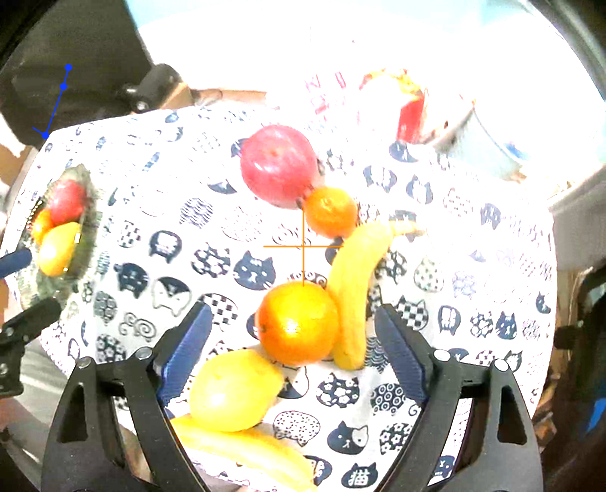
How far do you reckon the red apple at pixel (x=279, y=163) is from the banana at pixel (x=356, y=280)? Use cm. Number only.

11.4

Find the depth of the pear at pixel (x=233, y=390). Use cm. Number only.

13.3

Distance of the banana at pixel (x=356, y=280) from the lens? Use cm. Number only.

18.7

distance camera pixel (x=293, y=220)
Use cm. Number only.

23.3

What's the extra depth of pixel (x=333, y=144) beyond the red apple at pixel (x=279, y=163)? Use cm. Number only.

5.6

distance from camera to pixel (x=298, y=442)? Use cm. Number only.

15.7

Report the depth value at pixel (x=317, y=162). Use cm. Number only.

23.7

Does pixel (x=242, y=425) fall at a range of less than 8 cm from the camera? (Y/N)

N.

